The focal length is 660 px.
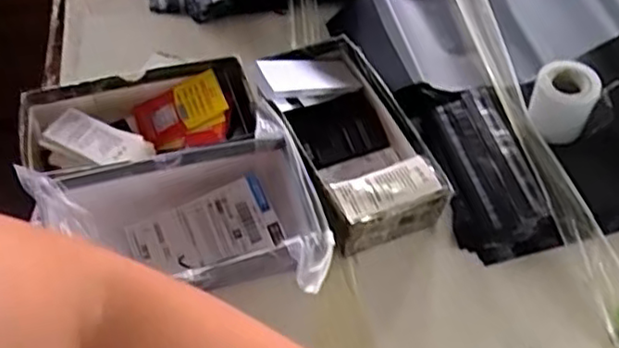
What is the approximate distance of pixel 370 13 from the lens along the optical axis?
2.406ft

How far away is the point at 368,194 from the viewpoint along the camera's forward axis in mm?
564

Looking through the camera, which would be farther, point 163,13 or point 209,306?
point 163,13

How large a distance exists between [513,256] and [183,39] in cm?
42.9

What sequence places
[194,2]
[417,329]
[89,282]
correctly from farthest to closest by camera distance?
[194,2]
[417,329]
[89,282]

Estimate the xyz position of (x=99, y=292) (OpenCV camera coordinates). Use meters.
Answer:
(-0.103, 0.058, 0.323)

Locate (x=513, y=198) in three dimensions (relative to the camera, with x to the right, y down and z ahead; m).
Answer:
(0.185, 0.021, 0.612)

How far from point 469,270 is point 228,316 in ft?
0.987

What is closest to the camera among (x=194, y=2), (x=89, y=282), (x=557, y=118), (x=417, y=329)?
(x=89, y=282)

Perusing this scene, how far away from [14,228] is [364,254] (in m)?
0.343

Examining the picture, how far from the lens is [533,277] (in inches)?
23.18

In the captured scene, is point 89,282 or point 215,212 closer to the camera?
point 89,282

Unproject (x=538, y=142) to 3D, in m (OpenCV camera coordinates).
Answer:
(0.217, -0.031, 0.641)

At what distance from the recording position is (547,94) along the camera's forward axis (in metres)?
0.612

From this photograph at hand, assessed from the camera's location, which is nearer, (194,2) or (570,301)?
(570,301)

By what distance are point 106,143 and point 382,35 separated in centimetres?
33.3

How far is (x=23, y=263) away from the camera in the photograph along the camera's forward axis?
310 millimetres

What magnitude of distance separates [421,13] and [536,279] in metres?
0.327

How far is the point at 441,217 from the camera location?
2.008 ft

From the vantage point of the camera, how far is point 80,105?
0.637 metres

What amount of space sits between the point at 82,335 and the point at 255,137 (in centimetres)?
29.4

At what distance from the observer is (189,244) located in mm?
588

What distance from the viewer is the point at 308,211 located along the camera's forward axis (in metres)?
0.556
